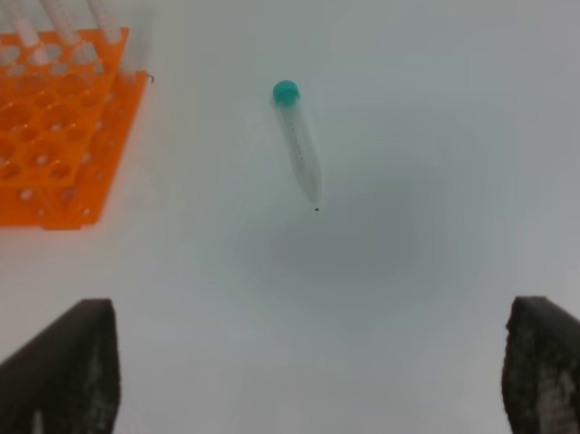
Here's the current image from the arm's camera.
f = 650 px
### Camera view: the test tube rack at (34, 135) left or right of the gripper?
left

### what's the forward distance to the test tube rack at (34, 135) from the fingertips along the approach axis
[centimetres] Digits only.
36.1

